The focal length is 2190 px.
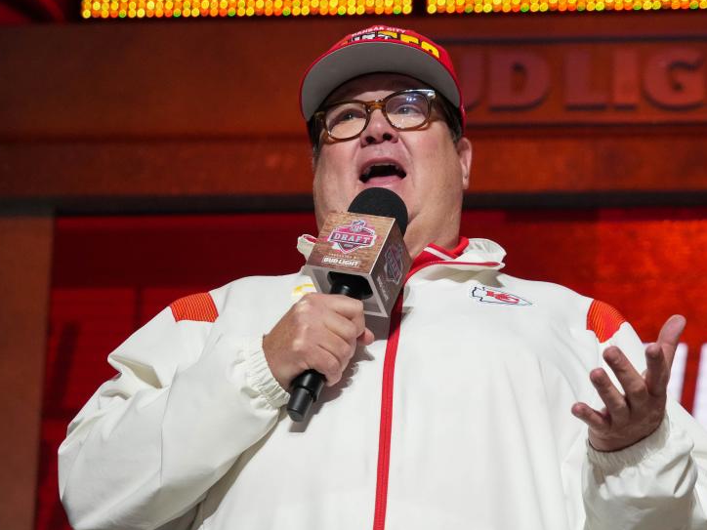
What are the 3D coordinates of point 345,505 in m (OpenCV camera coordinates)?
(-0.01, 0.34, 3.09)

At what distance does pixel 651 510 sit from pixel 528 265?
3.91 m

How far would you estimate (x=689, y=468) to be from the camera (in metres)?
2.98

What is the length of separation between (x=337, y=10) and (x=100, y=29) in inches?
30.3

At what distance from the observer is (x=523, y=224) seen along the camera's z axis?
22.7 ft

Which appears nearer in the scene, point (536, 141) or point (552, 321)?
point (552, 321)

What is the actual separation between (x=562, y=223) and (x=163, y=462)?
12.8 feet

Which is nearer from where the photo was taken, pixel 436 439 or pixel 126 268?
pixel 436 439

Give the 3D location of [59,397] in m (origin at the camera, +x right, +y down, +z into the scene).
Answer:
(-0.93, 0.42, 6.94)

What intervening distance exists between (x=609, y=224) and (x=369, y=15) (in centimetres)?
100

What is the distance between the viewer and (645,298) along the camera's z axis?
6.75 meters

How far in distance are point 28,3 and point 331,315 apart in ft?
14.9

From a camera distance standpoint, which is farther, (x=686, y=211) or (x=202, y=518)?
(x=686, y=211)

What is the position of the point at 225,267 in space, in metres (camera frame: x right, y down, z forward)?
(-0.41, 0.01, 7.05)

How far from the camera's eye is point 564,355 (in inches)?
140

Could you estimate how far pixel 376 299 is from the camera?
3203mm

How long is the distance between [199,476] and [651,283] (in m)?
3.83

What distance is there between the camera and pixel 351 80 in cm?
431

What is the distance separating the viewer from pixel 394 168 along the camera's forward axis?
4.07 metres

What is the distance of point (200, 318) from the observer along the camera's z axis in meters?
3.73

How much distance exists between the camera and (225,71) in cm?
690
